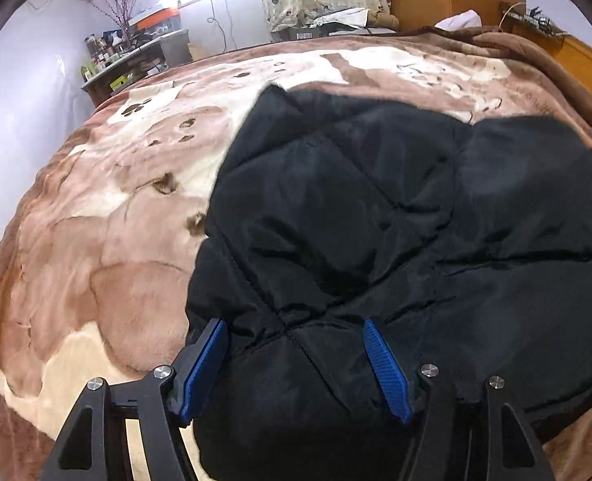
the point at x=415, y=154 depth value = 12.4 cm.
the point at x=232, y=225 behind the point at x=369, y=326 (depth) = 2.4 cm.
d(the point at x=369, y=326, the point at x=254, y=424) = 6.6 cm.
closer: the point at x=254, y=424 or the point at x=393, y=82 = The point at x=254, y=424.
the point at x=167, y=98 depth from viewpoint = 57.3 cm.
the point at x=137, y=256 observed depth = 24.2 cm.
